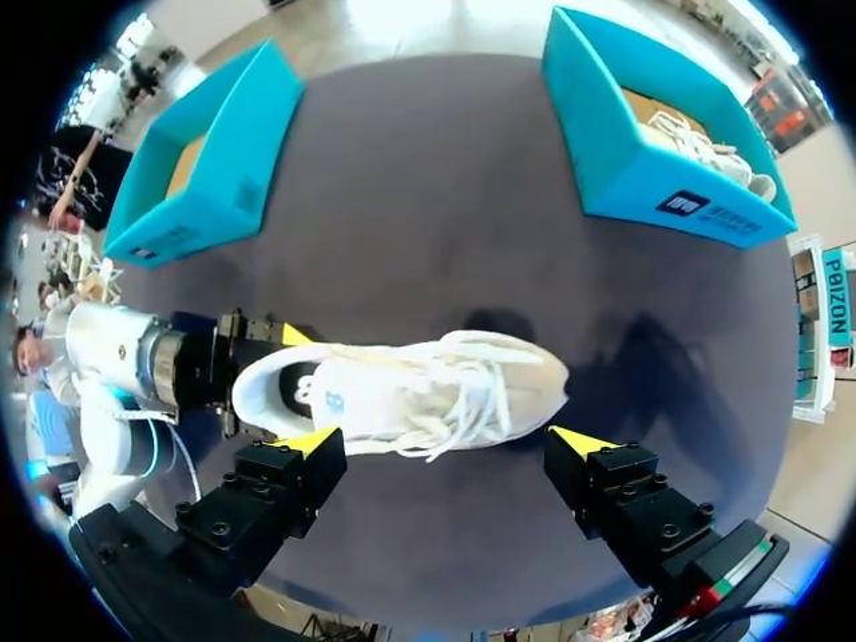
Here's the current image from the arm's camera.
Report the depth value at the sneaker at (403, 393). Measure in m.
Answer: Roughly 0.19 m.
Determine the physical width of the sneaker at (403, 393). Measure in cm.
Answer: Roughly 8 cm.
